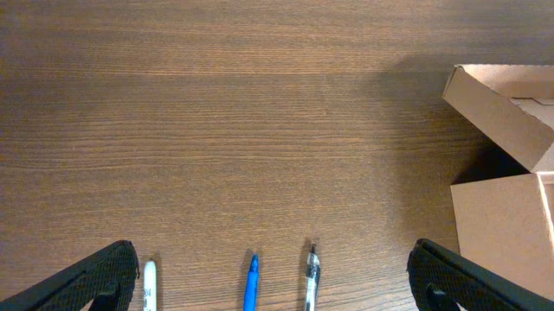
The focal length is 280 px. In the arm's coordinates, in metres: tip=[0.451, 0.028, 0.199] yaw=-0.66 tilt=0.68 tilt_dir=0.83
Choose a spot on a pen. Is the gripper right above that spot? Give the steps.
Pen: at (251, 293)
Going straight down, the gripper lands at: (263, 231)
Offset right in the picture ≈ -0.011 m
Offset up in the picture ≈ -0.059 m
Picture right, in the arm's axes = (cos(yaw), sin(yaw)) = (cos(-0.66), sin(-0.66)) = (0.790, -0.613)
Picture up, in the arm's axes = (-sin(yaw), cos(yaw)) = (0.613, 0.790)
Move = offset right × picture right + offset up × picture up = -0.011 × (0.790, -0.613) + (-0.059) × (0.613, 0.790) = (-0.045, -0.040) m
Goal = tip + move = (0.451, 0.028) + (-0.045, -0.040) = (0.406, -0.012) m
Distance to move = √((-0.045)² + (-0.040)²) = 0.060 m
Lined up (within 0.02 m)? 0.060 ≥ 0.02, so no
